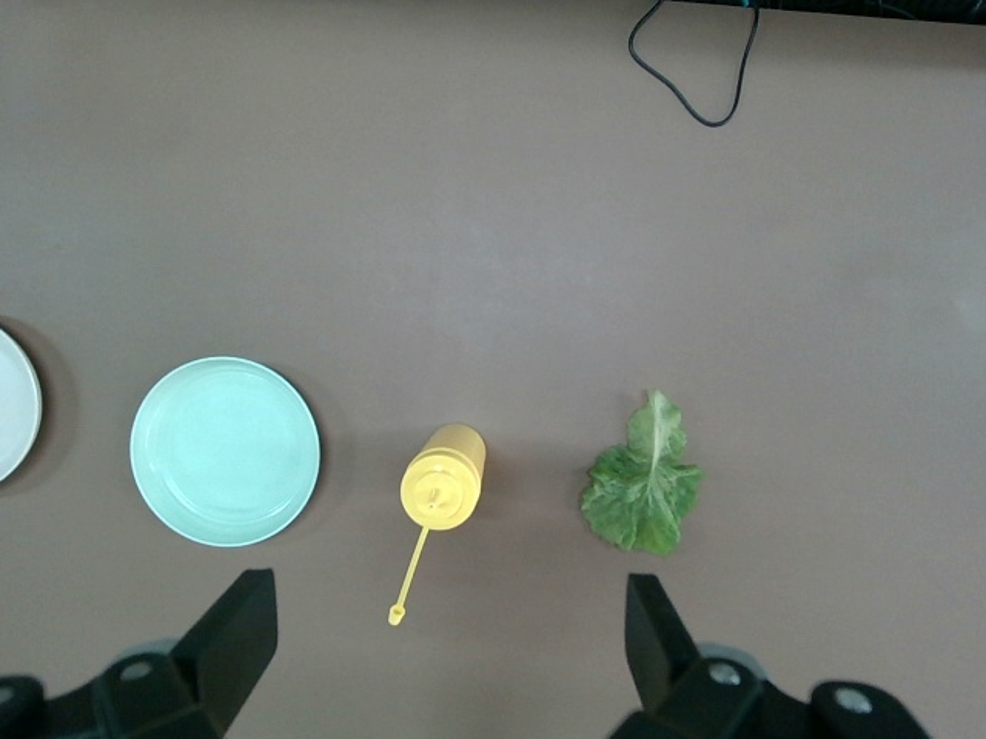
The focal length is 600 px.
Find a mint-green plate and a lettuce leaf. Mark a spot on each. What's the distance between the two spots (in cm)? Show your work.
Mint-green plate: pixel (224, 439), depth ≈ 63.2 cm
Lettuce leaf: pixel (638, 499), depth ≈ 61.3 cm
Gap across the image ≈ 44.0 cm
Depth gap = 63.2 − 61.3 = 1.9 cm
Total distance = √(gap across the image² + depth gap²) = √(44.0² + 1.9²) = 44.0 cm
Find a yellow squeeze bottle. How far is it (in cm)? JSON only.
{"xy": [442, 478], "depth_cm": 46.2}
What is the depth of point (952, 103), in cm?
60.3
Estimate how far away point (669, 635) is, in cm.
11.8
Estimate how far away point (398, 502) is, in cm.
63.6
